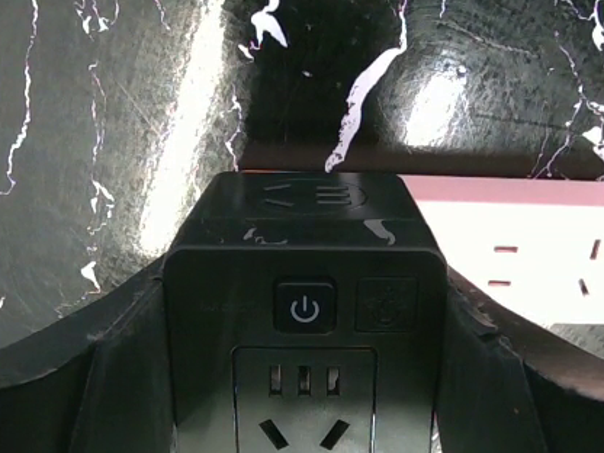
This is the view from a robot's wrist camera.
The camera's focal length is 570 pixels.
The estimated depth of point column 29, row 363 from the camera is eight centimetres.
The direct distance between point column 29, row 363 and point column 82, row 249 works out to fourteen centimetres.
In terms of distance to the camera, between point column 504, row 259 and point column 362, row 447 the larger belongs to point column 504, row 259.
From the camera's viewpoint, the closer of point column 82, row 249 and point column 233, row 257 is point column 233, row 257.
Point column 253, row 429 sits thirteen centimetres from the camera.
